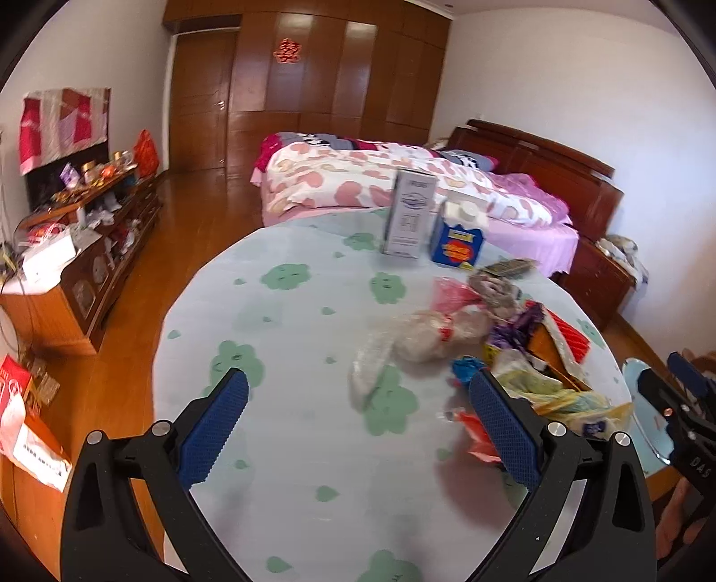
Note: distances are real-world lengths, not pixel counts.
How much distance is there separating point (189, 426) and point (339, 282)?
0.274 meters

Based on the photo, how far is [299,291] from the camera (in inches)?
11.95

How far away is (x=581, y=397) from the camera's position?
14.3cm

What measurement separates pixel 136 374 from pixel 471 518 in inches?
44.47

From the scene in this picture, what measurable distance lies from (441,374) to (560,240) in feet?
5.713

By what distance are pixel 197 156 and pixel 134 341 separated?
3082 mm

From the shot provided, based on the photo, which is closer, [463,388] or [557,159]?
[463,388]

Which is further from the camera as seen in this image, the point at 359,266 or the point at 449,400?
the point at 359,266

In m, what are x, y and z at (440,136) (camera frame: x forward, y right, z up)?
(3.238, 1.132, 2.176)

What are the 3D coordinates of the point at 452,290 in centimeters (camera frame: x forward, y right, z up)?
(28.3, 10.0, 0.4)

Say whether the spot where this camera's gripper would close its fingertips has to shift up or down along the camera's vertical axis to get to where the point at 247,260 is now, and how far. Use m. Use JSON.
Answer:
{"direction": "up", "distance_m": 0.078}

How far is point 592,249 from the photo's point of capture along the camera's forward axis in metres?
1.417

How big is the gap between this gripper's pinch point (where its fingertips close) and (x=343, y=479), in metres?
0.086

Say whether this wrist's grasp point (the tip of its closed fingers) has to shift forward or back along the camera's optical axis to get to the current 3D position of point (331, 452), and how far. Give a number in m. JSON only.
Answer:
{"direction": "forward", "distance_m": 0.034}

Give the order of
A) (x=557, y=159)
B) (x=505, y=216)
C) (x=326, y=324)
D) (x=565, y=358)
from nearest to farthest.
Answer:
(x=565, y=358)
(x=326, y=324)
(x=505, y=216)
(x=557, y=159)

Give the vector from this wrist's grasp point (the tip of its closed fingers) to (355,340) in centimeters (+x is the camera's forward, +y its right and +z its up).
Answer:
(12.9, -0.2, -0.9)

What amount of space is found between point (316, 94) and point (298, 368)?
134.78 inches

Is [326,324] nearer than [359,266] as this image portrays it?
Yes

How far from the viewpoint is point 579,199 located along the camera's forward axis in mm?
1525

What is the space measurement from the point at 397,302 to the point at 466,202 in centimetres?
19.6

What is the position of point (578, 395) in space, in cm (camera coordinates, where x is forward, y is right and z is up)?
(14.4, 16.2, -7.4)

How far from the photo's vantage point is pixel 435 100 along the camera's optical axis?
3.092m

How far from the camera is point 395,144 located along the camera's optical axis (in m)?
1.973

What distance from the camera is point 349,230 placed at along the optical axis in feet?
1.478

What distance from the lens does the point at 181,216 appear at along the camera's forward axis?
1873mm

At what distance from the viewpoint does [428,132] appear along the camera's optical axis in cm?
340.7

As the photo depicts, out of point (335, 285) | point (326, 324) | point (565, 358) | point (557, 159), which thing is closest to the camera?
point (565, 358)
